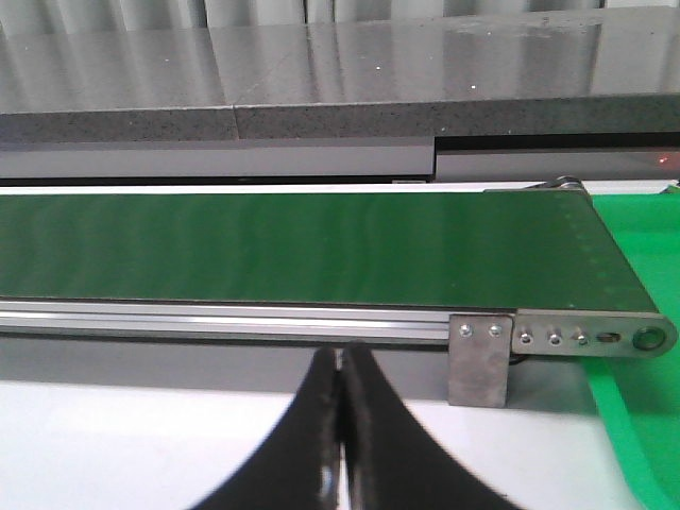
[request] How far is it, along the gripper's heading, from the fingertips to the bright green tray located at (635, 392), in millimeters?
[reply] around 162 mm
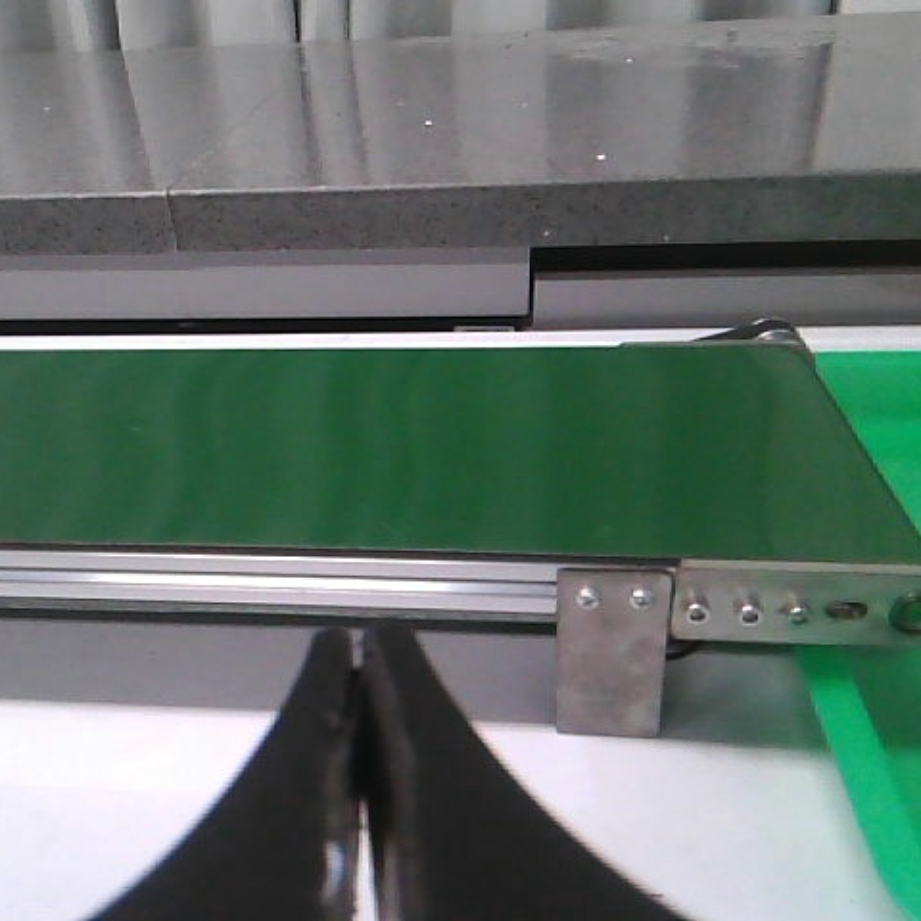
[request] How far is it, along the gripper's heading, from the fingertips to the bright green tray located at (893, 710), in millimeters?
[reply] around 162 mm
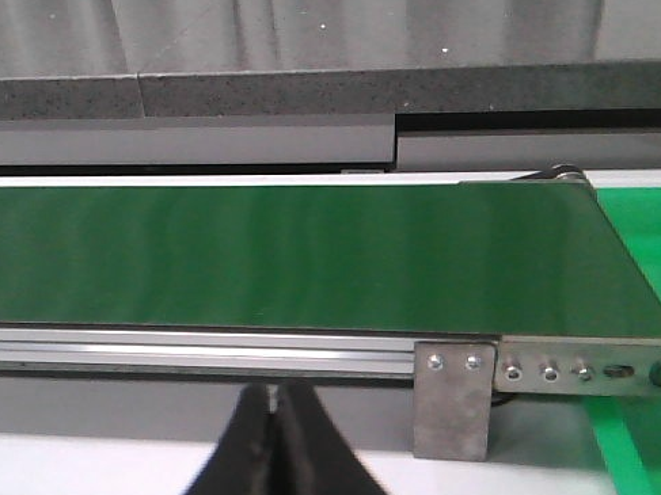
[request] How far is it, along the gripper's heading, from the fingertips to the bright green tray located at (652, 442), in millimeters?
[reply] around 161 mm
